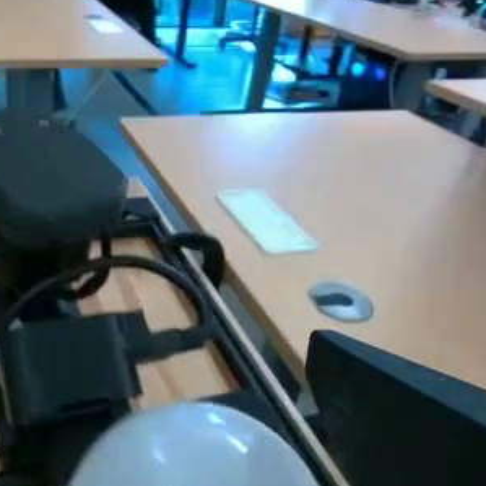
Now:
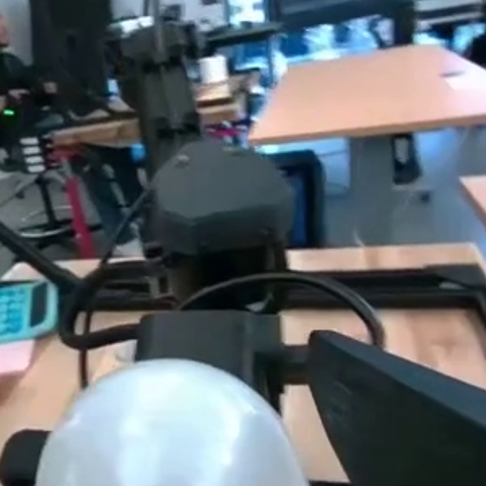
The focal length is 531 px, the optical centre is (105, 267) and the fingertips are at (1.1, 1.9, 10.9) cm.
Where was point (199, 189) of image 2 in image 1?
[36, 174]
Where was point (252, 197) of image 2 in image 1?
[95, 187]
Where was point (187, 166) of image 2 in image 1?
[6, 142]
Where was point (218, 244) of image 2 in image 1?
[68, 238]
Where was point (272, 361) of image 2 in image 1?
[136, 353]
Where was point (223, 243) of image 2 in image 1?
[72, 236]
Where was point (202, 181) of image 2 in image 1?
[35, 164]
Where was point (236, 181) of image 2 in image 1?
[74, 167]
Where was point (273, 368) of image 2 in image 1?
[132, 357]
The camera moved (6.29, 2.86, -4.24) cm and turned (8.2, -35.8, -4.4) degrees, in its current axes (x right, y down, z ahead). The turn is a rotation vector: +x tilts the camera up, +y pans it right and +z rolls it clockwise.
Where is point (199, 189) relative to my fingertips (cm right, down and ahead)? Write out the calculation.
Match in image 1: (36, 174)
Lens distortion: small
With the camera's turn undone = (36, 174) rotated by (-8.2, 35.8, 4.4) degrees = (396, 255)
Shift in x = 396 - 199 = 197 px
Pixels from centre = 396 - 105 = 291 px
Depth = (focal length * move right - pixels from centre * move ahead) / shift = (531 * 6.29 - 291 * (-4.24)) / 197 = (3339.99 - (-1233.84)) / 197 = 4573.83 / 197 = 23.2 cm
Right of the camera = (x - centre x) * depth / focal length = (199 - 105) * 23.2 / 531 = 4.1 cm
Down from the camera = (y - centre y) * depth / focal length = (189 - 267) * 23.2 / 531 = -3.4 cm
Offset = (right, down, depth) - fingertips = (4.1, -3.4, 23.2) - (1.1, 1.9, 10.9) = (3.0, -5.3, 12.3) cm
Between the fingers? no
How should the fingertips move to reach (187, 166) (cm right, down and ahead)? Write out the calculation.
Match in image 1: (6, 142)
Lens distortion: small
With the camera's turn undone = (6, 142) rotated by (-8.2, 35.8, 4.4) degrees = (362, 221)
Shift in x = 362 - 187 = 175 px
Pixels from centre = 362 - 105 = 257 px
Depth = (focal length * move right - pixels from centre * move ahead) / shift = (531 * 6.29 - 257 * (-4.24)) / 175 = (3339.99 - (-1089.68)) / 175 = 4429.67 / 175 = 25.3 cm
Right of the camera = (x - centre x) * depth / focal length = (187 - 105) * 25.3 / 531 = 3.9 cm
Down from the camera = (y - centre y) * depth / focal length = (166 - 267) * 25.3 / 531 = -4.8 cm
Offset = (right, down, depth) - fingertips = (3.9, -4.8, 25.3) - (1.1, 1.9, 10.9) = (2.8, -6.7, 14.4) cm
Between the fingers? no
